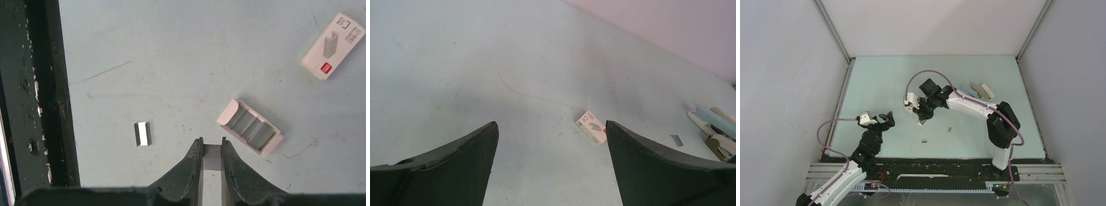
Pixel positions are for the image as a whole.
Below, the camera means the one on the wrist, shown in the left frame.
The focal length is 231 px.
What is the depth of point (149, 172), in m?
0.262
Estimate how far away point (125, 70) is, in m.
0.242
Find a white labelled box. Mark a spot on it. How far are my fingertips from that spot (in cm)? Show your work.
Where the fingertips would meet: at (213, 144), depth ≈ 14.9 cm
White labelled box: at (334, 44), depth ≈ 20.7 cm
Forward = object depth − fingertip depth = 20.7 − 14.9 = 5.8 cm
Right of the fingertips ≈ 11.0 cm
Down from the fingertips ≈ -8.3 cm
Total distance = √(forward² + right² + down²) = √(5.8² + 11.0² + (-8.3)²) = 15.0 cm
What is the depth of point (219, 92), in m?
0.240
